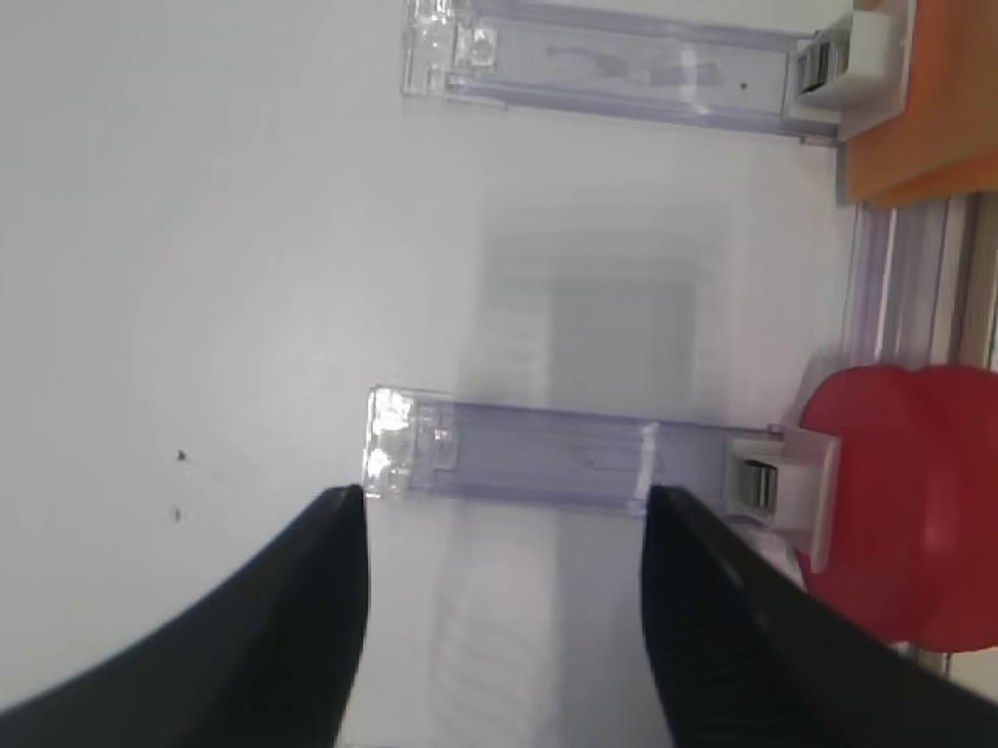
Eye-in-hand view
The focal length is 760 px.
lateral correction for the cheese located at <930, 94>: right
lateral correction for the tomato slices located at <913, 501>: right
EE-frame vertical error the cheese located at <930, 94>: 6 cm up
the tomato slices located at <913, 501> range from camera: 20 cm
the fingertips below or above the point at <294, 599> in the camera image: above
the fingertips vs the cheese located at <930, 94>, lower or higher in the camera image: lower
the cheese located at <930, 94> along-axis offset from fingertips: 13 cm
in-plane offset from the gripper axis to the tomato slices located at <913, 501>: 11 cm right / 4 cm down
